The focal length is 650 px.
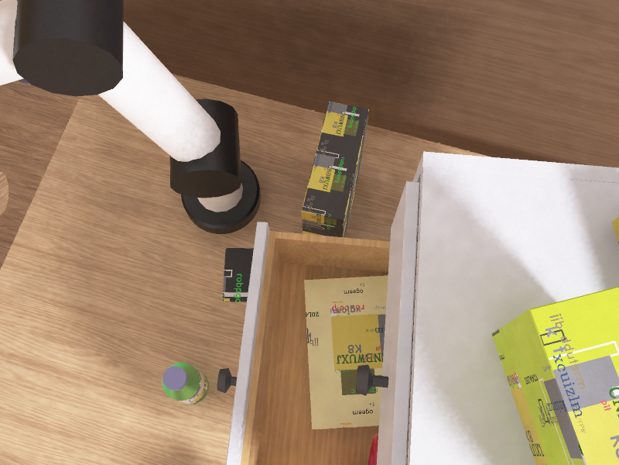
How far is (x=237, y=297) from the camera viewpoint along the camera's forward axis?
998 millimetres

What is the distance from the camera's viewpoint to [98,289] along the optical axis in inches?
39.56

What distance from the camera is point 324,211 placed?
0.821 meters

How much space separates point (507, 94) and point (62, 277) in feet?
2.453

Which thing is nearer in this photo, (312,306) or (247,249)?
(312,306)

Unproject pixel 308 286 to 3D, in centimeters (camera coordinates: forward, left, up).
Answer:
(81.6, 0.1, -6.8)

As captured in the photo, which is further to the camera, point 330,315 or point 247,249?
point 247,249

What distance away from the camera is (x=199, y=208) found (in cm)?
100.8

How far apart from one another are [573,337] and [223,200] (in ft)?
2.071

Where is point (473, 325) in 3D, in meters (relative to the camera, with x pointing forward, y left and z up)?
(0.522, -0.132, -0.074)

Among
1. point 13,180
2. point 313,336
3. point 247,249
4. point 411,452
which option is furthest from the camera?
point 13,180

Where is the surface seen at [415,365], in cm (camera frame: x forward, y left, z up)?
(51.2, -8.4, -10.5)

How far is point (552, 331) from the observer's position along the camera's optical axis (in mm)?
422

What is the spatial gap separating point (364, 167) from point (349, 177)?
0.772ft

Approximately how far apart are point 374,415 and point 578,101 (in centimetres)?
56.0

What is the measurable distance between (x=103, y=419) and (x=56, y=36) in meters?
0.597

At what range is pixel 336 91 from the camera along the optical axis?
3.737 feet

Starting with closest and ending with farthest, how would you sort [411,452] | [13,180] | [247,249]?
[411,452] < [247,249] < [13,180]

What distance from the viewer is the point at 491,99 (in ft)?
3.366

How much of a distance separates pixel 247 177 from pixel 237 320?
22.3 cm

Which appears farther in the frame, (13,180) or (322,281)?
(13,180)

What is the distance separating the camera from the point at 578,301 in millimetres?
428

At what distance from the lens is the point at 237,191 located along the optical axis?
38.44 inches
